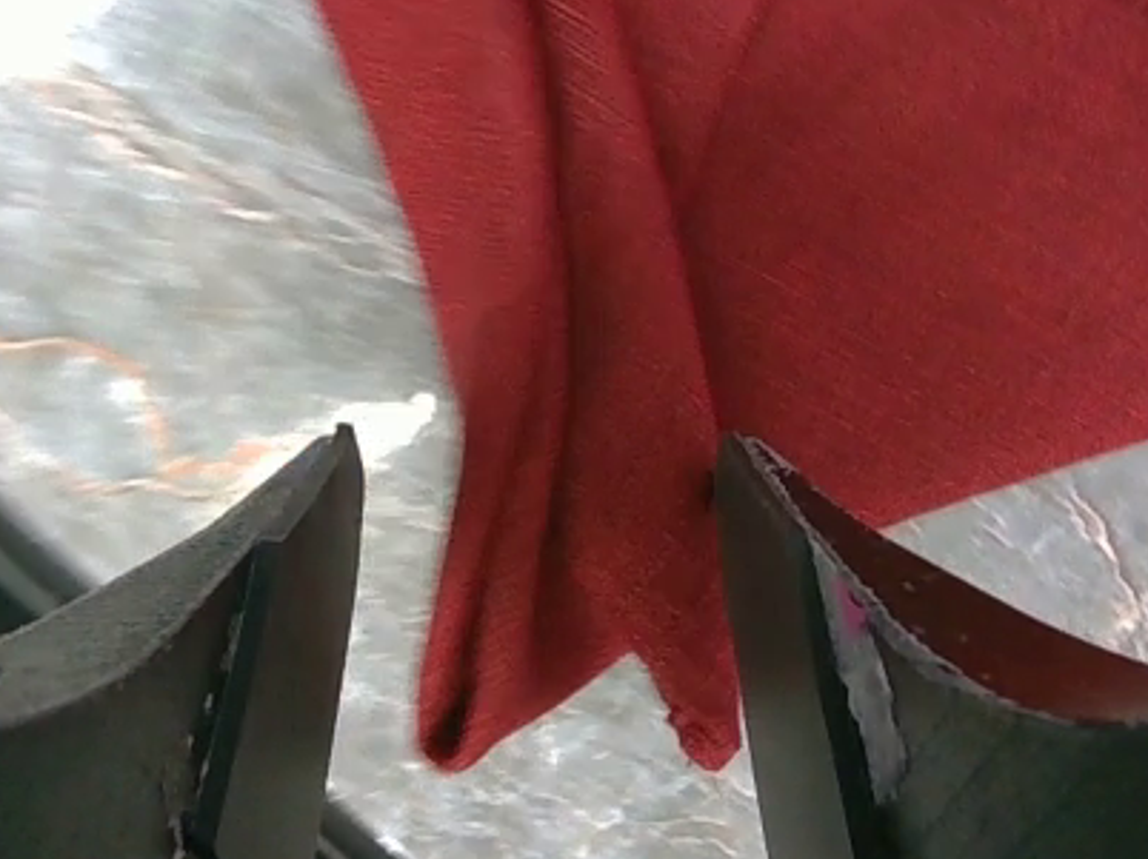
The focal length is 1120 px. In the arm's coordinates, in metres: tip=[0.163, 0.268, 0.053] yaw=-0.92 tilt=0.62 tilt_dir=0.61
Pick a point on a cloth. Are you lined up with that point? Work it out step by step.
Cloth: at (909, 44)
Spot straight below the gripper: (532, 385)
Gap right in the picture: about 0.059 m
Gap up in the picture: about 0.053 m
Picture right, in the arm's axes = (cos(yaw), sin(yaw)) = (cos(-0.92), sin(-0.92)) = (0.606, -0.796)
Picture up, in the arm's axes = (-sin(yaw), cos(yaw)) = (0.796, 0.606)
Move = gap right * picture right + gap up * picture up = 0.059 * (0.606, -0.796) + 0.053 * (0.796, 0.606) = (0.078, -0.015) m
Target = tip + move = (0.163, 0.268) + (0.078, -0.015) = (0.241, 0.253) m
Length of the move = sqrt(0.078^2 + (-0.015)^2) = 0.079 m
Lined up (within 0.02 m)? 0.079 >= 0.02, so no
